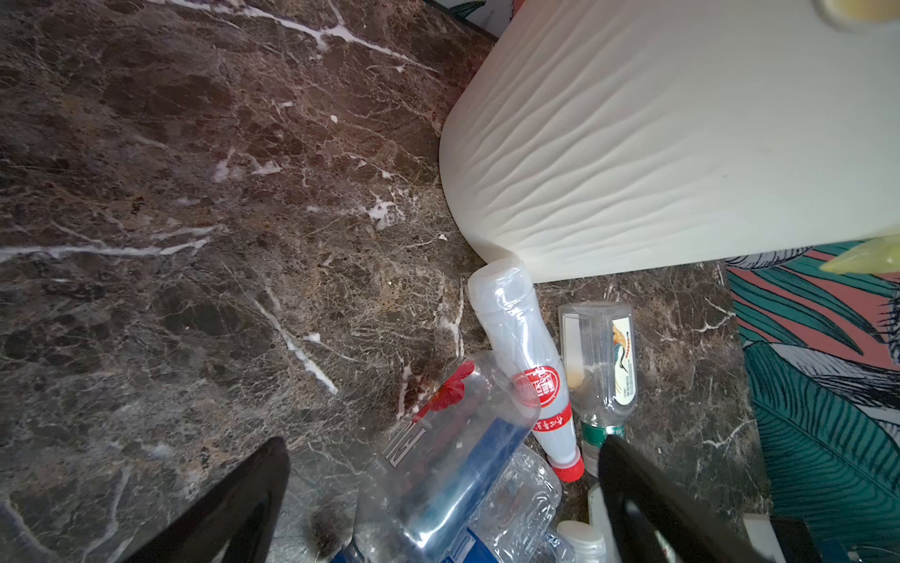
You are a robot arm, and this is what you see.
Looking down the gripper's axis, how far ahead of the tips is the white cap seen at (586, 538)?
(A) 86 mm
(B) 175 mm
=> A
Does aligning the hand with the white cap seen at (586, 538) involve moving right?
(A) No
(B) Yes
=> B
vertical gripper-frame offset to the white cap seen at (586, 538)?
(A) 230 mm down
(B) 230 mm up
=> A
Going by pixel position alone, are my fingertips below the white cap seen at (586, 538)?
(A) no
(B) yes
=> A
